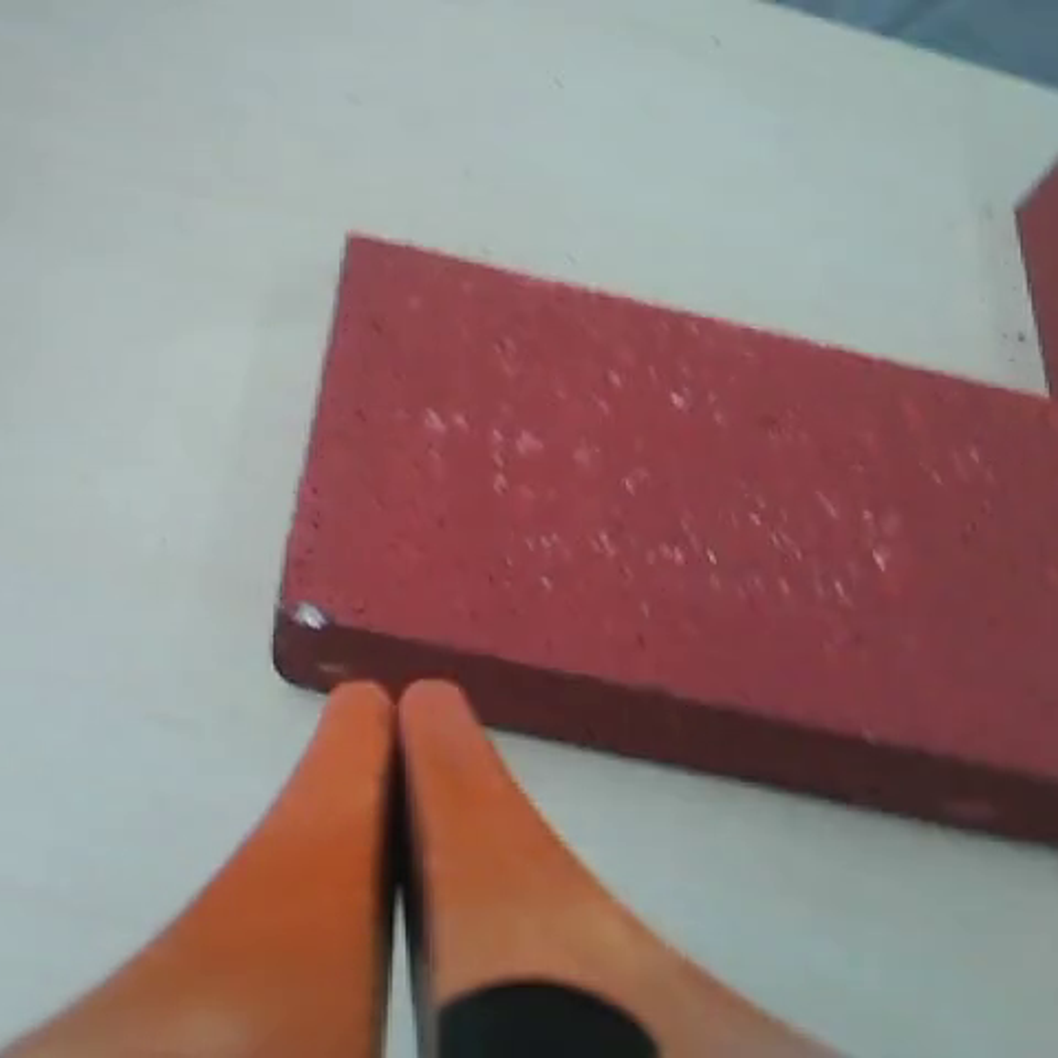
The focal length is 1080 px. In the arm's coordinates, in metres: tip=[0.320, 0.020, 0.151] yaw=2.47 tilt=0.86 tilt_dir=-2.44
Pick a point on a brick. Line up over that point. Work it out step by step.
Brick: at (675, 510)
Going straight down, the gripper lands at: (236, 921)
Gap right in the picture ≈ 0.105 m
Gap up in the picture ≈ 0.100 m
Picture right, in the arm's axes = (cos(yaw), sin(yaw)) = (cos(2.47), sin(2.47)) = (-0.783, 0.622)
Picture up, in the arm's axes = (-sin(yaw), cos(yaw)) = (-0.622, -0.783)
Move = gap right × picture right + gap up × picture up = 0.105 × (-0.783, 0.622) + 0.100 × (-0.622, -0.783) = (-0.144, -0.013) m
Target = tip + move = (0.320, 0.020) + (-0.144, -0.013) = (0.176, 0.007) m
Length of the move = √((-0.144)² + (-0.013)²) = 0.145 m
Already lined up (within 0.02 m)? 0.145 ≥ 0.02, so no
